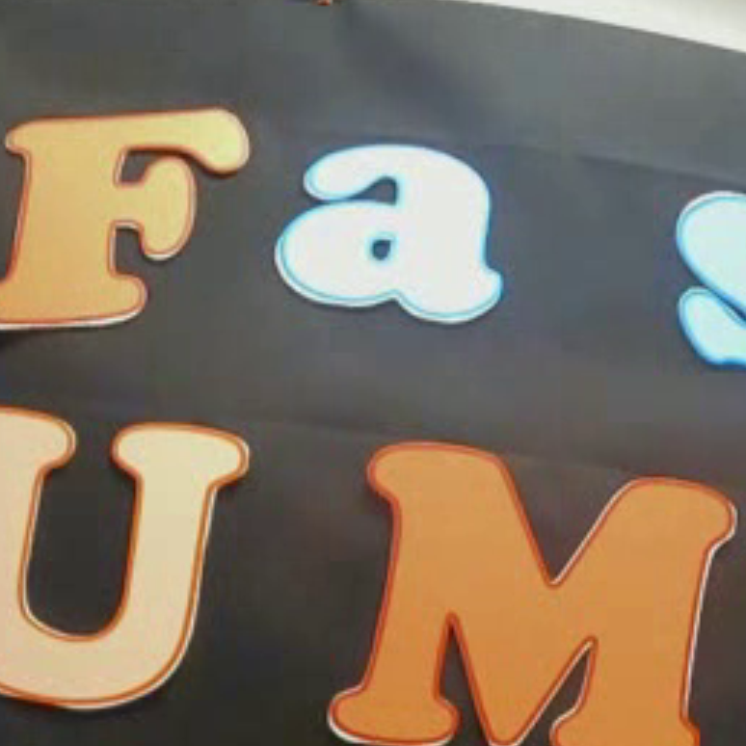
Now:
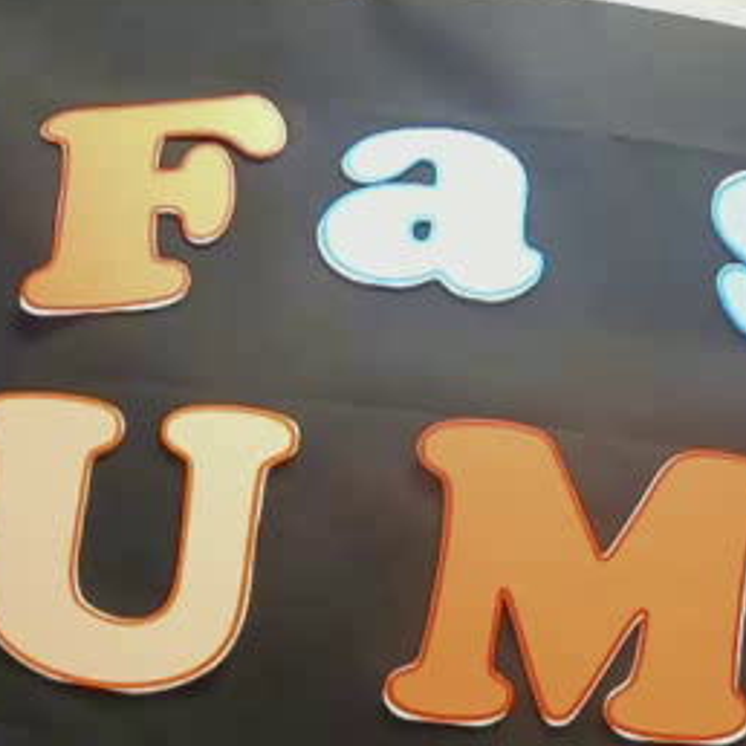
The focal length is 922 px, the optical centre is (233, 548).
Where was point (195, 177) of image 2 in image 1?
[155, 191]
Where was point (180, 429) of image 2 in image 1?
[131, 446]
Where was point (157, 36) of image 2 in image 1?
[125, 47]
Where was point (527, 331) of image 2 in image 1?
[486, 352]
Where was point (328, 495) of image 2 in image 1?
[277, 516]
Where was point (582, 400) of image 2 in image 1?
[538, 423]
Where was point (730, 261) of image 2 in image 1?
[693, 285]
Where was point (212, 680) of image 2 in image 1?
[157, 699]
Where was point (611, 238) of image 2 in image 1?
[573, 260]
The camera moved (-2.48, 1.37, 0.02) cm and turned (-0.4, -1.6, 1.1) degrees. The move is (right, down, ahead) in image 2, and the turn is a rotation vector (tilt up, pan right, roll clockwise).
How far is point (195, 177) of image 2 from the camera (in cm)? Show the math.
Match in image 1: (155, 191)
Lens distortion: too large to triangulate
Depth ≈ 96.9 cm
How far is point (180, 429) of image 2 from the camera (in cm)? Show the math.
Match in image 1: (131, 446)
Lens distortion: too large to triangulate
Depth ≈ 91.3 cm
